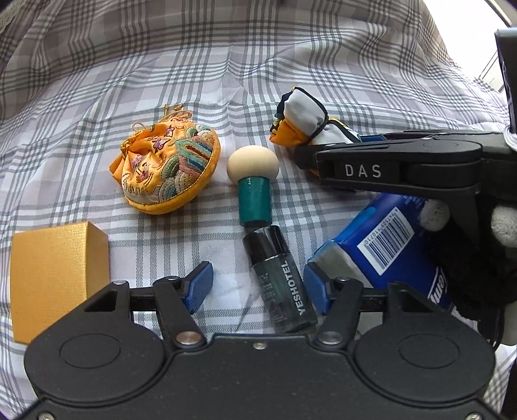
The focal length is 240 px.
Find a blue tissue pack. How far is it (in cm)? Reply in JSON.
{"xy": [383, 247], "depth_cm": 11.8}
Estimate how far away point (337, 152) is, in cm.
11.7
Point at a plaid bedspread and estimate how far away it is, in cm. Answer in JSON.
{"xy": [89, 69], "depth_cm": 26.1}
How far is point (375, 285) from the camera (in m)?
0.110
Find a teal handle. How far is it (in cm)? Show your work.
Location: (254, 188)
Endpoints: (239, 203), (270, 201)
Size in the image = √((270 - 239)² + (203 - 201)²) = 31 px
Physical size ≈ 2.2 cm
Distance = focal length × physical size / size in the image = 240 × 2.2 / 31 = 17.0 cm
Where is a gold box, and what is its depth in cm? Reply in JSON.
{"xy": [60, 266], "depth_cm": 11.4}
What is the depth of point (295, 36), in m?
0.298
